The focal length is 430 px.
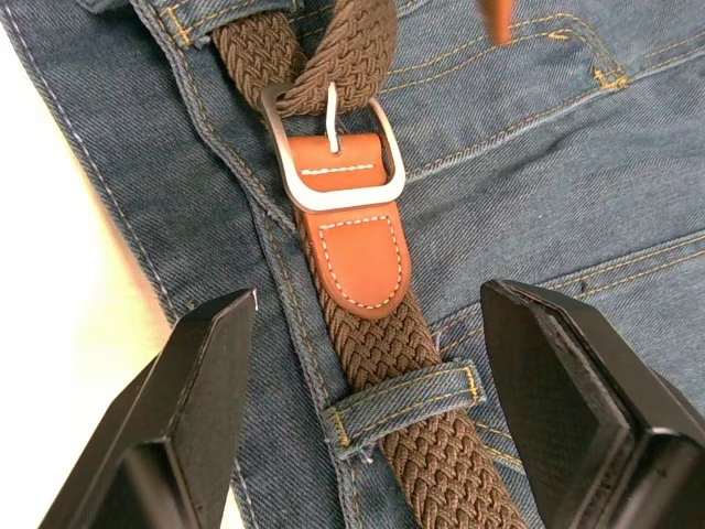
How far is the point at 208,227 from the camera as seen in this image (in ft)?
0.431

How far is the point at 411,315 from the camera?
0.131m

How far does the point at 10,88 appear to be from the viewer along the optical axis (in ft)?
0.456

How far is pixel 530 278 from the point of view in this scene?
0.523 feet

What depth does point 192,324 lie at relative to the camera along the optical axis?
74mm

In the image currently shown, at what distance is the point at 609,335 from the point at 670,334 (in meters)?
0.140

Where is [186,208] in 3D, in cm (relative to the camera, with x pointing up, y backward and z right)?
(1.5, -13.2, -5.1)

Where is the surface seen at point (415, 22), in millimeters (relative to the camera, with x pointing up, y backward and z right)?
(94, -170, 25)

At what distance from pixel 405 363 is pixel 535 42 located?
14.9 centimetres

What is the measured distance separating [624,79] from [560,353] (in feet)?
0.603

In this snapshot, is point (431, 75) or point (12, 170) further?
point (431, 75)

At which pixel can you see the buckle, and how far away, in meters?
(334, 155), 0.133 meters

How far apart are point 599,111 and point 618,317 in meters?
0.090

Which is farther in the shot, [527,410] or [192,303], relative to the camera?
[192,303]

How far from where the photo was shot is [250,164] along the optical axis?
134 mm

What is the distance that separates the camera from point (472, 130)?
0.164 m

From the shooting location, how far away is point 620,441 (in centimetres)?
5.5

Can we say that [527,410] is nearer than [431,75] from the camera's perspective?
Yes
